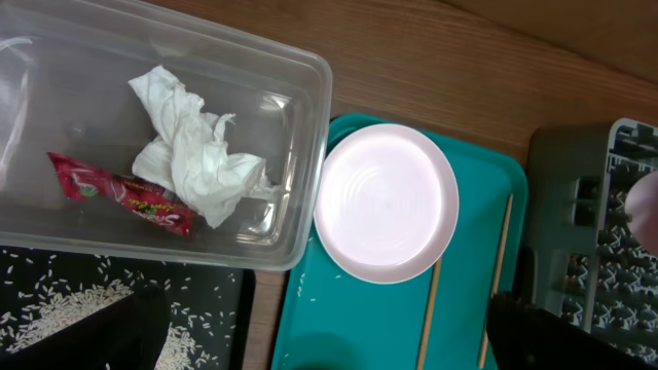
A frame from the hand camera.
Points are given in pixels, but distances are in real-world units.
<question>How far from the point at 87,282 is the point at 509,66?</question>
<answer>Roughly 57.4 centimetres in a straight line.</answer>
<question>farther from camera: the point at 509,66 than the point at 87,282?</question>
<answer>yes</answer>
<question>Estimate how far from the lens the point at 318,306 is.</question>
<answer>The depth is 38.7 centimetres.</answer>
